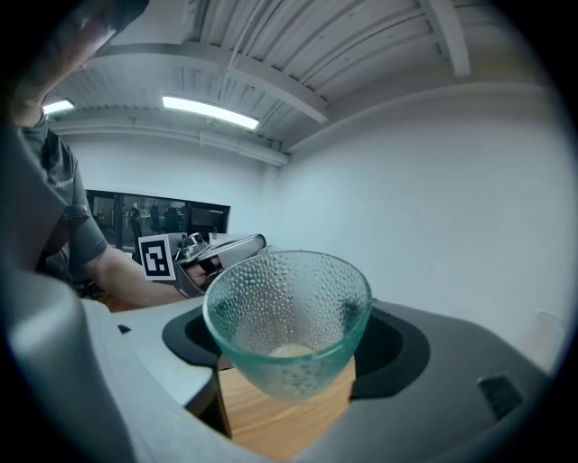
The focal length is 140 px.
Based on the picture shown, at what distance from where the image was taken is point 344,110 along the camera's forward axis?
4.288ft

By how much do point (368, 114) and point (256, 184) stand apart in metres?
2.508

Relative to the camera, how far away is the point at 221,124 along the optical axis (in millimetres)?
2187

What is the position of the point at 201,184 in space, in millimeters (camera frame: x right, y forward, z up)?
(-1765, 2448, 845)

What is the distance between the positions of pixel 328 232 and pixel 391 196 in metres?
0.821

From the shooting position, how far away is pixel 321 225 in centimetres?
173.7

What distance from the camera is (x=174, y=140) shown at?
1970 millimetres

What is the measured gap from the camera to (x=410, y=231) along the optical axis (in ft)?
2.899

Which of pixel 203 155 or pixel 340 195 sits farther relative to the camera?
pixel 203 155

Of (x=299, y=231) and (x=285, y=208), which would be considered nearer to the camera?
(x=299, y=231)

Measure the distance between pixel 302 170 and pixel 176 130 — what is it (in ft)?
7.023

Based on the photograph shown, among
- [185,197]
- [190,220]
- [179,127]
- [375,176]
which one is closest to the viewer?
[375,176]

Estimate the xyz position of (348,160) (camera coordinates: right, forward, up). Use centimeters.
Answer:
(69.0, 142.7, 75.5)

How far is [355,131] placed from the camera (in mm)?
1324

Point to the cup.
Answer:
(286, 312)

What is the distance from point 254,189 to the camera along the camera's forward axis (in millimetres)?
3017

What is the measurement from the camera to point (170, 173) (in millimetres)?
2075

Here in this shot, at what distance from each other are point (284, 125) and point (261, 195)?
1.577 metres
